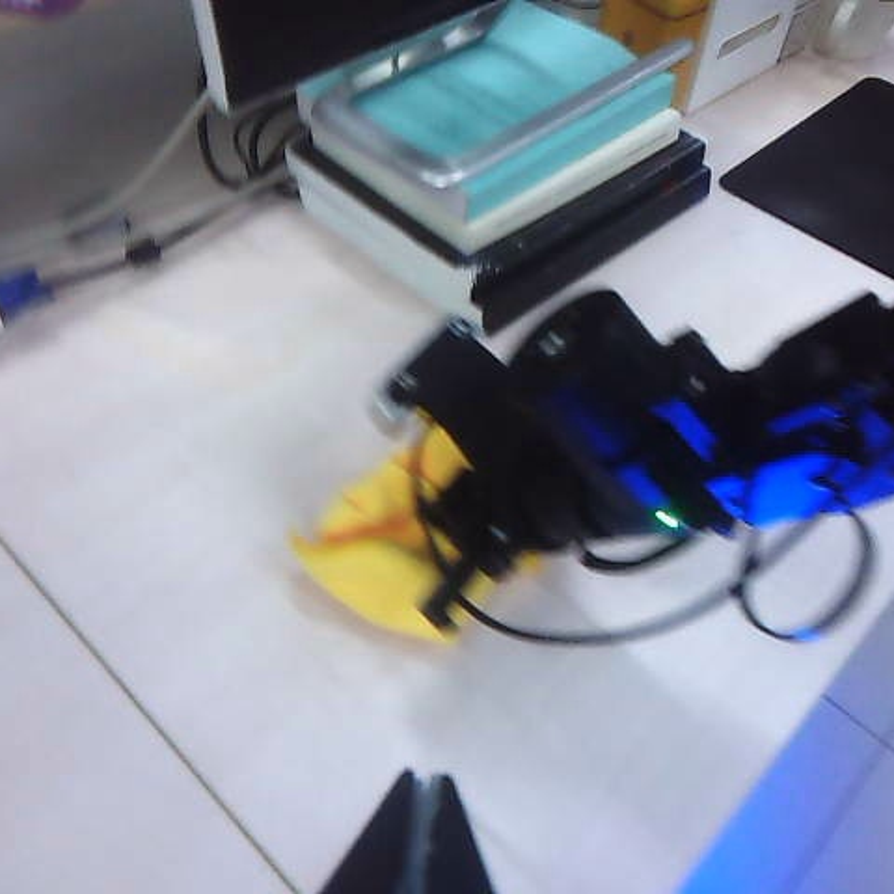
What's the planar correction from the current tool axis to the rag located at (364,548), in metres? left 0.073 metres / down 0.193 metres
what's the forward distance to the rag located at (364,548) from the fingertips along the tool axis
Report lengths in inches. approx. 12.4 inches
